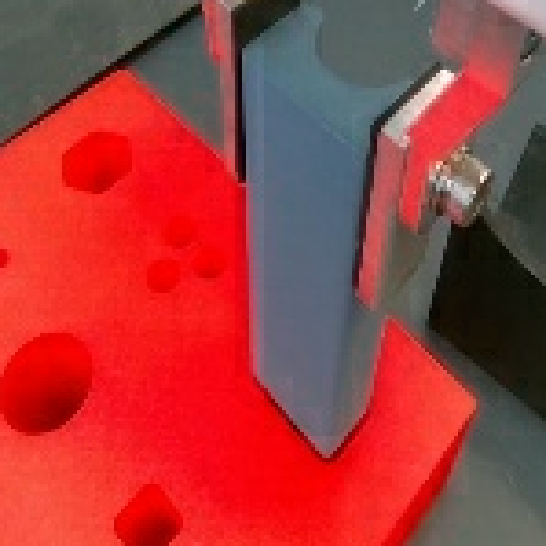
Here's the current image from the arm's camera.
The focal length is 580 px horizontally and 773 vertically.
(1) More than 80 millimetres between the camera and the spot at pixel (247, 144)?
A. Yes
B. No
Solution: A. Yes
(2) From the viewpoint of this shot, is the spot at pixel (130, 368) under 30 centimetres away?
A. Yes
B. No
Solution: A. Yes
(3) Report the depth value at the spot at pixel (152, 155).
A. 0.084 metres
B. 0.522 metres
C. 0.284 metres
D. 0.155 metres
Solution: C. 0.284 metres
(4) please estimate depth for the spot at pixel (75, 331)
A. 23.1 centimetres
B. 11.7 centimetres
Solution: A. 23.1 centimetres
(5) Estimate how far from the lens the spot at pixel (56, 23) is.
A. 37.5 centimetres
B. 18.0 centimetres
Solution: A. 37.5 centimetres
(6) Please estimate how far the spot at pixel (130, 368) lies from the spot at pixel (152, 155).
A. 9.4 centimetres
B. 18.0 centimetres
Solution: A. 9.4 centimetres
